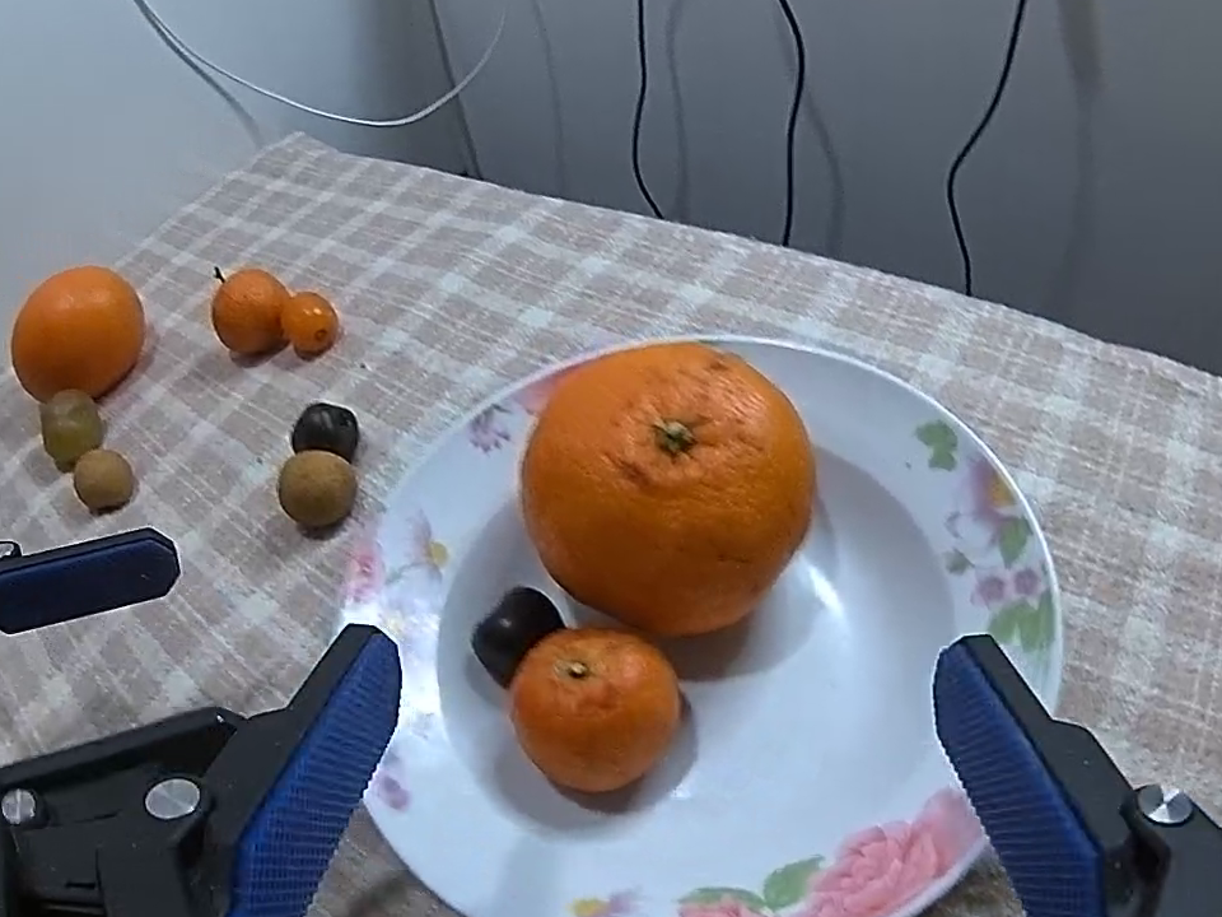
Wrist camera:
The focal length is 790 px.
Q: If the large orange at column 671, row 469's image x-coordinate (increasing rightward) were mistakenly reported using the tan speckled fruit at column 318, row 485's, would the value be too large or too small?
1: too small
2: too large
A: 1: too small
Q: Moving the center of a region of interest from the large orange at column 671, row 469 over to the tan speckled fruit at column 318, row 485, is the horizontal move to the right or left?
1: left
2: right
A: 1: left
